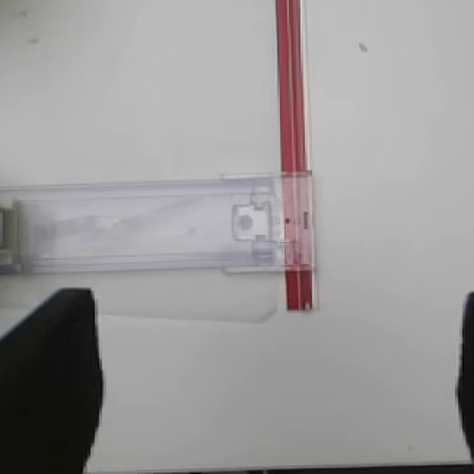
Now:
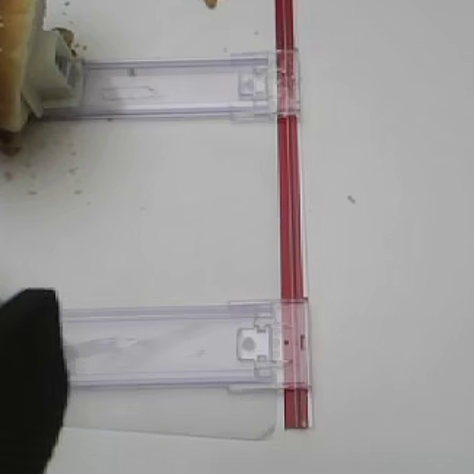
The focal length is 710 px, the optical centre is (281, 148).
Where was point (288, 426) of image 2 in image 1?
[290, 308]
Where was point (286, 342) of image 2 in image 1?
[287, 220]
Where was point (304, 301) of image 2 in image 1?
[307, 174]
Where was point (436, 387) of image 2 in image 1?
[454, 264]
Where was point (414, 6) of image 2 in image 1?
out of view
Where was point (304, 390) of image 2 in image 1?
[307, 271]
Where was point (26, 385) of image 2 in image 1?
on the gripper
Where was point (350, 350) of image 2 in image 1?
[360, 226]
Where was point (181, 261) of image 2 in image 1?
[164, 126]
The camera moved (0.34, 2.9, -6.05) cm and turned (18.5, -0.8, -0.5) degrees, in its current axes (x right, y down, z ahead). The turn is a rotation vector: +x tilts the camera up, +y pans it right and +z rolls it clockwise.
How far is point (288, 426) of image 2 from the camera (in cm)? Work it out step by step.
Match in image 1: (290, 308)
Lens distortion: small
With the camera's turn undone = (290, 308) rotated by (-18.5, 0.8, 0.5) degrees = (299, 578)
Parallax in y = 578 − 426 = 152 px
Pixels from centre = 578 − 148 = 430 px
Depth = (focal length × move down − pixels from centre × move ahead) ÷ parallax = (710 × 2.9 − 430 × (-6.05)) ÷ 152 = (2059 − (-2601.5)) ÷ 152 = 4660.5 ÷ 152 = 30.7 cm
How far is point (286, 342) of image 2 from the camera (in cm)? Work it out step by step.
Match in image 1: (287, 220)
Lens distortion: small
With the camera's turn undone = (287, 220) rotated by (-18.5, 0.8, 0.5) degrees = (296, 469)
Parallax in y = 469 − 342 = 127 px
Pixels from centre = 469 − 148 = 321 px
Depth = (focal length × move down − pixels from centre × move ahead) ÷ parallax = (710 × 2.9 − 321 × (-6.05)) ÷ 127 = (2059 − (-1942.05)) ÷ 127 = 4001.05 ÷ 127 = 31.5 cm
